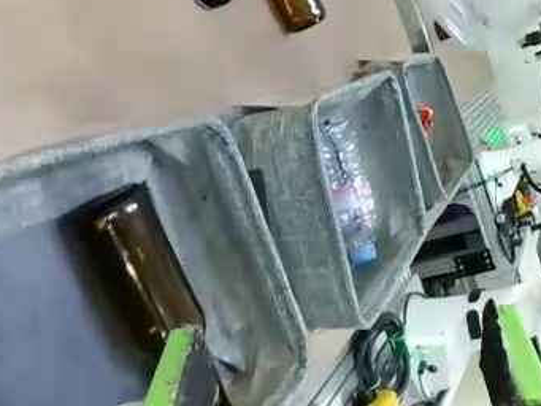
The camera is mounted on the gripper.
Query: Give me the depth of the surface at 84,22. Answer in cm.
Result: Around 44.0 centimetres.
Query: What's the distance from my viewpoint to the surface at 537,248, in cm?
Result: Its depth is about 227.6 centimetres.
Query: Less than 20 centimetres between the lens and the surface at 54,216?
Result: Nope.
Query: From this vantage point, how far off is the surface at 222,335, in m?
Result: 0.475 metres.
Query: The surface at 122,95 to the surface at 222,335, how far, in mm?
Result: Around 215 millimetres, point to point.
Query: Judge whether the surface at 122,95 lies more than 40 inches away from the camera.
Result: Nope.
